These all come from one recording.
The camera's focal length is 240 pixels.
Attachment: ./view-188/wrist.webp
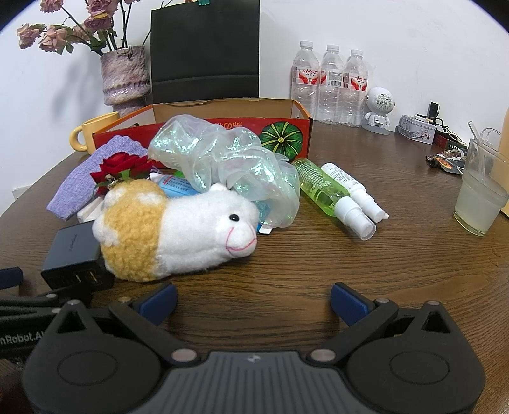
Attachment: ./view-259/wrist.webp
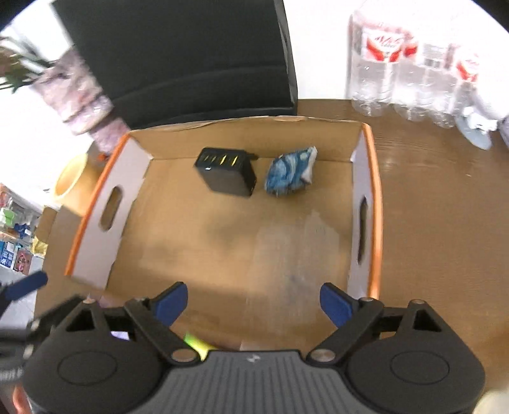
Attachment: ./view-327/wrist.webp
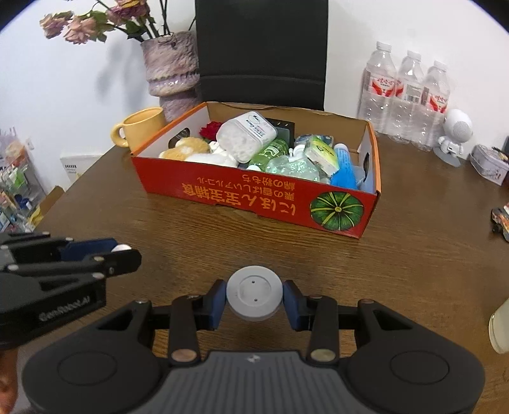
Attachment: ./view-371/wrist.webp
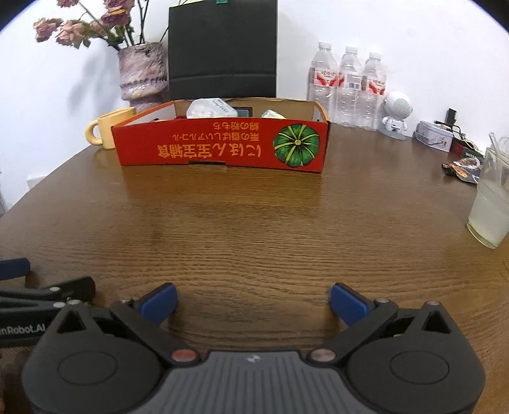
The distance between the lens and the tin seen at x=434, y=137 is forty-nine centimetres.
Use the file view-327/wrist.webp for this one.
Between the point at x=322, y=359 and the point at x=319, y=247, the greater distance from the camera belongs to the point at x=319, y=247.
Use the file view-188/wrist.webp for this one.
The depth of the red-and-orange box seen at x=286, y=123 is twenty-seven centimetres.
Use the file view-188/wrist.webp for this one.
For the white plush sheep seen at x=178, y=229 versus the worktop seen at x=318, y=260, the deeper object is the worktop.
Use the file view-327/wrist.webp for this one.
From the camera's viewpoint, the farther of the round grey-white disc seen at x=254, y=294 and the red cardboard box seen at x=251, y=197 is the red cardboard box.
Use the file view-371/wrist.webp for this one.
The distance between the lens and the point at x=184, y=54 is forty-one centimetres.
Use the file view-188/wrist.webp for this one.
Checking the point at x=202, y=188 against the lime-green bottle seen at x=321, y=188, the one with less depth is the point at x=202, y=188.
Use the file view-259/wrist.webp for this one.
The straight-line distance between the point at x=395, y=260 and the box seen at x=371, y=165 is eleven centimetres.
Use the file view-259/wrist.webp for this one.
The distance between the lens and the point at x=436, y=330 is six centimetres.
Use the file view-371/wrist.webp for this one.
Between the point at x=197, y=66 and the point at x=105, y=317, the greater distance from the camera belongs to the point at x=197, y=66.
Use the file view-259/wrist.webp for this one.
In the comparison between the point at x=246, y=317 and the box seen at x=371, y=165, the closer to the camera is the box seen at x=371, y=165.
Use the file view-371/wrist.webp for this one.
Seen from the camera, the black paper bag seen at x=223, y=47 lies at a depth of forty centimetres.
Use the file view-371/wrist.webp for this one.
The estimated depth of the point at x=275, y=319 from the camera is fourteen centimetres.
